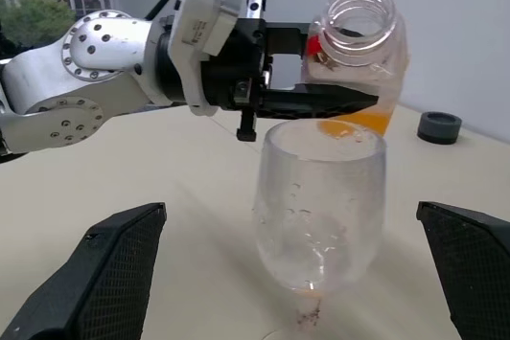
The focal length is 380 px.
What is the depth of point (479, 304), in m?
0.077
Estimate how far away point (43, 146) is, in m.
0.271
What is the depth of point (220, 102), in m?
0.252
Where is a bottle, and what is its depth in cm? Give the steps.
Pixel: (356, 48)
Opposite edges: (309, 34), (405, 70)
Size in pixels = sqrt((405 - 309)^2 + (70 - 34)^2) = 103 px
Physical size: about 6.0 cm
Depth = focal length * physical size / size in pixels = 380 * 6.0 / 103 = 22.1 cm
